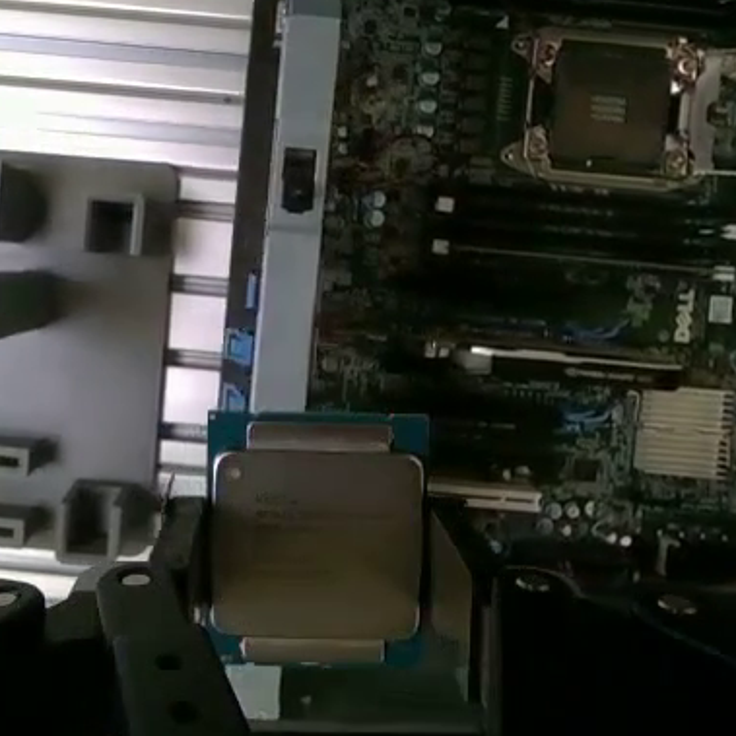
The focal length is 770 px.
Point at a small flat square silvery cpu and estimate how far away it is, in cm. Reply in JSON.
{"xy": [313, 538], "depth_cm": 15.6}
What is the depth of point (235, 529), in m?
0.156
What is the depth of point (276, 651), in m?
0.157
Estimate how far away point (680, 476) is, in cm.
38.6
